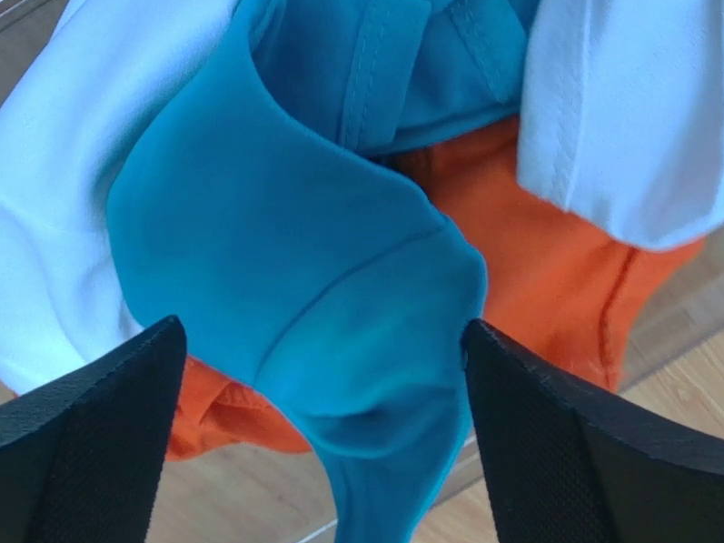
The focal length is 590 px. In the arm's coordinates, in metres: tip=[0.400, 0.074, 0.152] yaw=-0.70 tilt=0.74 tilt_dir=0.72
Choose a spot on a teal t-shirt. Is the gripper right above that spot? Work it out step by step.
Teal t-shirt: at (311, 237)
Going straight down, the gripper lands at: (320, 325)
Gap right in the picture ≈ -0.004 m
Gap up in the picture ≈ 0.024 m
Picture right, in the arm's axes = (cos(yaw), sin(yaw)) = (cos(-0.70), sin(-0.70)) = (0.765, -0.644)
Picture up, in the arm's axes = (-sin(yaw), cos(yaw)) = (0.644, 0.765)
Move = gap right × picture right + gap up × picture up = -0.004 × (0.765, -0.644) + 0.024 × (0.644, 0.765) = (0.012, 0.021) m
New position = tip + move = (0.400, 0.074) + (0.012, 0.021) = (0.412, 0.095) m
Length of the move = √(0.012² + 0.021²) = 0.024 m
Lined up (within 0.02 m)? 0.024 ≥ 0.02, so no
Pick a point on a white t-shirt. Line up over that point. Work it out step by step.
White t-shirt: at (693, 74)
Going straight down, the gripper lands at: (320, 325)
Gap right in the picture ≈ 0.082 m
Gap up in the picture ≈ 0.064 m
Picture right, in the arm's axes = (cos(yaw), sin(yaw)) = (cos(-0.70), sin(-0.70)) = (0.765, -0.644)
Picture up, in the arm's axes = (-sin(yaw), cos(yaw)) = (0.644, 0.765)
Move = gap right × picture right + gap up × picture up = 0.082 × (0.765, -0.644) + 0.064 × (0.644, 0.765) = (0.104, -0.004) m
New position = tip + move = (0.400, 0.074) + (0.104, -0.004) = (0.504, 0.070) m
Length of the move = √(0.104² + (-0.004)²) = 0.104 m
Lined up before moving (within 0.02 m)? 0.104 ≥ 0.02, so no
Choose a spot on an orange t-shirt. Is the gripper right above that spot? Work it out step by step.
Orange t-shirt: at (557, 265)
Going straight down, the gripper lands at: (320, 325)
Gap right in the picture ≈ 0.069 m
Gap up in the picture ≈ 0.015 m
Picture right, in the arm's axes = (cos(yaw), sin(yaw)) = (cos(-0.70), sin(-0.70)) = (0.765, -0.644)
Picture up, in the arm's axes = (-sin(yaw), cos(yaw)) = (0.644, 0.765)
Move = gap right × picture right + gap up × picture up = 0.069 × (0.765, -0.644) + 0.015 × (0.644, 0.765) = (0.062, -0.033) m
New position = tip + move = (0.400, 0.074) + (0.062, -0.033) = (0.462, 0.041) m
Length of the move = √(0.062² + (-0.033)²) = 0.070 m
Lined up (within 0.02 m)? 0.070 ≥ 0.02, so no
